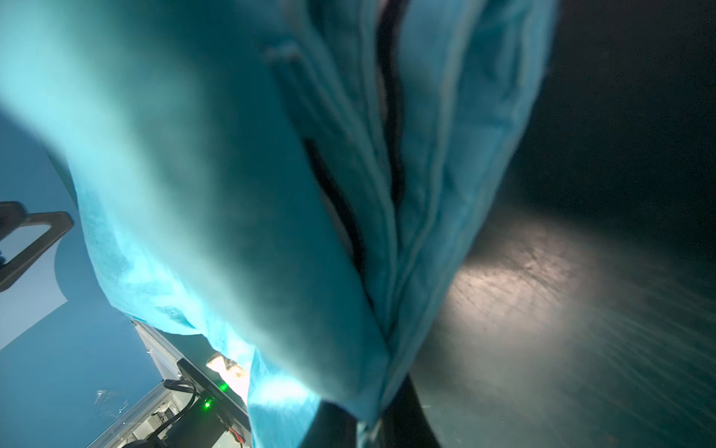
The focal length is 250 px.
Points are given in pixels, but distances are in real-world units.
The spot at pixel x=447, y=298 and the spot at pixel x=578, y=312 sit about four centimetres from each other.
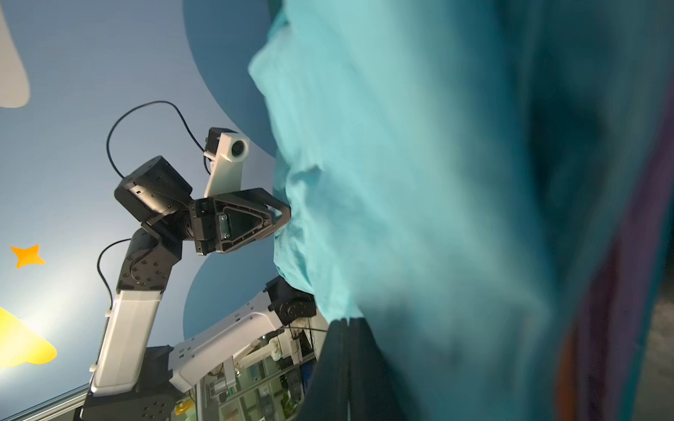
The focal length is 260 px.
The spot at pixel x=31, y=387 and the spot at pixel x=77, y=100 sit about seventy-two centimetres from each other.
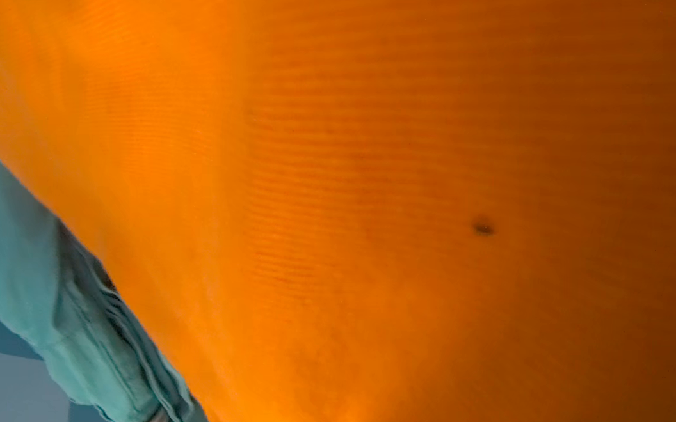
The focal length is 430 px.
The spot at pixel x=312, y=324 and the spot at pixel x=264, y=161 sit about three centimetres from each other.
